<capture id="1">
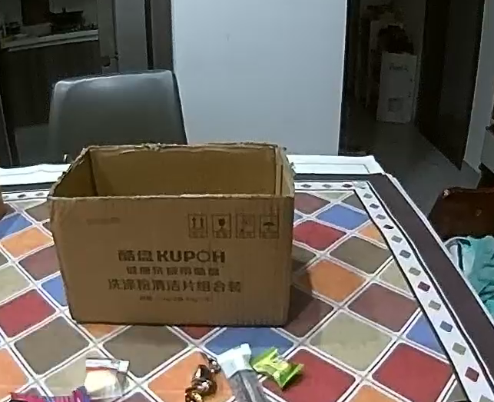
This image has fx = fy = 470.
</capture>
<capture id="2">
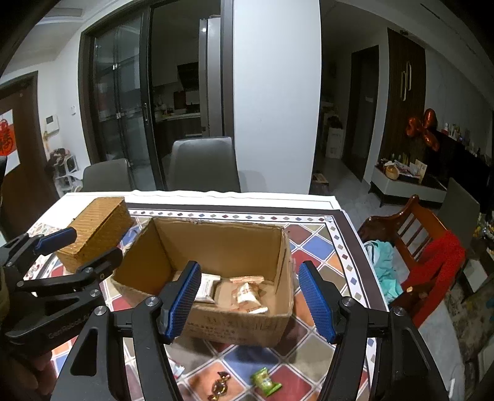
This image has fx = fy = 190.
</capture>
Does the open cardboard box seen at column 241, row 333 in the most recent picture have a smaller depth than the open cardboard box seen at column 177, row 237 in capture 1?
Yes

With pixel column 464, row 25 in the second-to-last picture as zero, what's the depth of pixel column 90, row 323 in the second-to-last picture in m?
-2.338 metres

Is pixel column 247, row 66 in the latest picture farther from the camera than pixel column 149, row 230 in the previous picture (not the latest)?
Yes

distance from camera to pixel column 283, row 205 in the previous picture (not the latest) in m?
0.417 metres

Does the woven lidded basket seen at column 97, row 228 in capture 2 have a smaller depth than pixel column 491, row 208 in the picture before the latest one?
Yes

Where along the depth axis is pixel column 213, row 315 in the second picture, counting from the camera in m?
0.180 metres

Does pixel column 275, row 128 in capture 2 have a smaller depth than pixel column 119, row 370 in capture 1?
No

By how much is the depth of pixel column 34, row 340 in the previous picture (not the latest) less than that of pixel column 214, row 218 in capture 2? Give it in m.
0.097 metres

